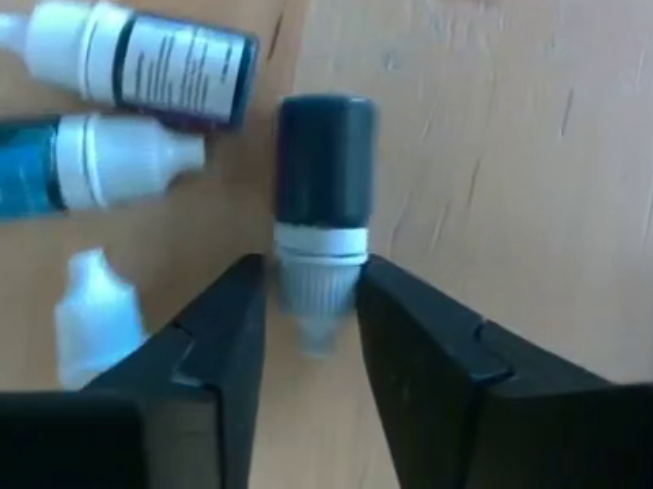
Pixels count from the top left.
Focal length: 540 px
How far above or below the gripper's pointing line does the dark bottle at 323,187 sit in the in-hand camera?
0.023 meters up
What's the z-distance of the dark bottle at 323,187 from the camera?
0.095 meters
